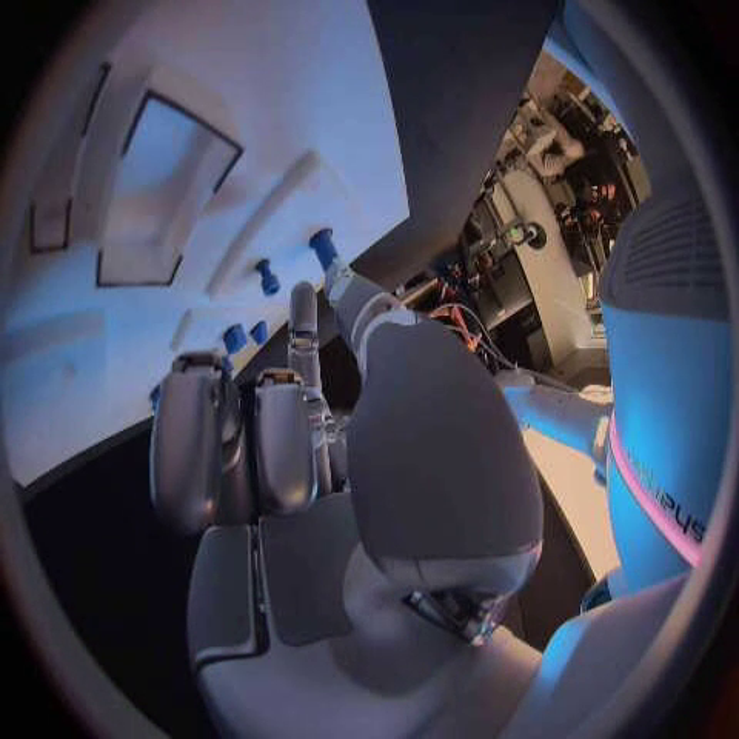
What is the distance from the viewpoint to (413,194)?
18.8cm

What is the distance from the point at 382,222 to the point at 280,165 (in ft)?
0.48

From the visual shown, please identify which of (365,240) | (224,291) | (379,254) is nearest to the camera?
(224,291)

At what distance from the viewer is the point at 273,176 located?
0.09 meters

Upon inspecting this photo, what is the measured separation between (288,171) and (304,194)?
2.0cm

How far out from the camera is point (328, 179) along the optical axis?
11.1 centimetres

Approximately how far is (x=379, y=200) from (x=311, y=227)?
0.233 ft

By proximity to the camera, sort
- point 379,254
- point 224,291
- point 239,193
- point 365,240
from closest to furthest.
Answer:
point 239,193 → point 224,291 → point 365,240 → point 379,254

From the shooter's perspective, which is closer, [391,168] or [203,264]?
[203,264]

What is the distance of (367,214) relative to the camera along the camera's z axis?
0.18 meters

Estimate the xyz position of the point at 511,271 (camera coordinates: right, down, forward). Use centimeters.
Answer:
(104.5, -54.6, 117.5)

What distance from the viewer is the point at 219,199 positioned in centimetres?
7.4

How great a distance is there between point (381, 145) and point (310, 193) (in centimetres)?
5.4

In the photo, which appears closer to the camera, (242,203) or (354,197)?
(242,203)

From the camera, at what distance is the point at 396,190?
16.4cm

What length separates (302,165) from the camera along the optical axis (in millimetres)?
91

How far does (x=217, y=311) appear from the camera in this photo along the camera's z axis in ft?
0.49

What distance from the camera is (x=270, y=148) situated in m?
0.07

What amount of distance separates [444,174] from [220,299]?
241 millimetres

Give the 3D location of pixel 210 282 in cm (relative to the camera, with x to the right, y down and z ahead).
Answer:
(-11.0, -4.9, 11.9)

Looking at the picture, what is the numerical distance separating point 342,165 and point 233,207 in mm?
70

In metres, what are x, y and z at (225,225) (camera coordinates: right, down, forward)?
(-0.078, -0.065, 0.091)
